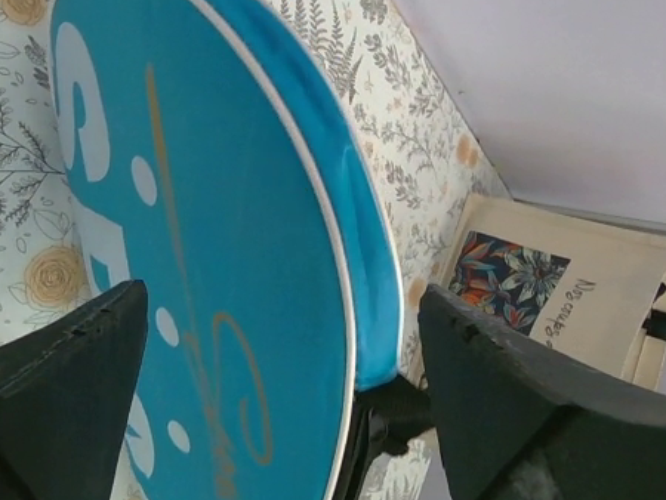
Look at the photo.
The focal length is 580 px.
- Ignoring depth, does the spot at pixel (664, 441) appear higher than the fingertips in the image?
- No.
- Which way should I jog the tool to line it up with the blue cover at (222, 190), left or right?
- Should be left.
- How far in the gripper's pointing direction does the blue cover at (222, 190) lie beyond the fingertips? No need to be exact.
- 2 in or so.
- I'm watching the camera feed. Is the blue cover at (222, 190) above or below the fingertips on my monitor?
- The blue cover at (222, 190) appears above the fingertips in the photo.
